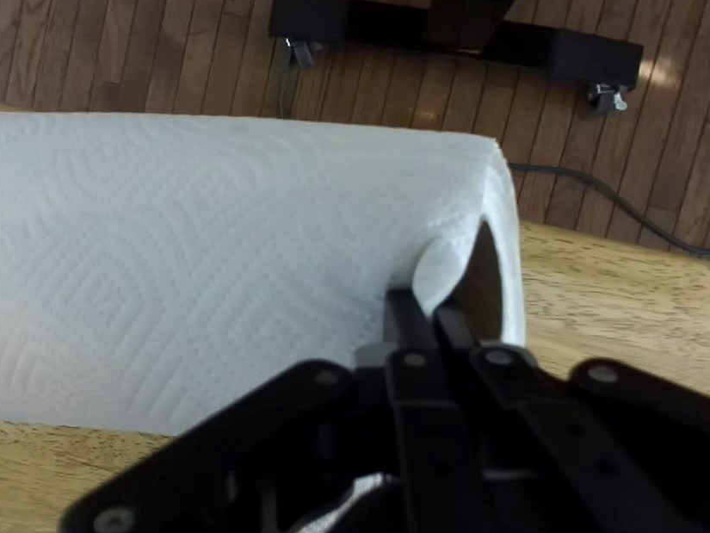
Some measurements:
The point at column 313, row 319 — depth in millimeters? Format: JSON
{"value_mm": 161}
Looking at this photo, would you say the point at column 276, row 115 is nearer to the camera than the point at column 570, row 418? Format: JSON
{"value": false}
Which one is farther, camera-wise: the point at column 391, row 99 or the point at column 19, row 209? Format: JSON
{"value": "point at column 391, row 99"}
distance from the point at column 693, row 108 to the point at column 276, row 115 in millimeters? Format: JSON
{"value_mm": 829}
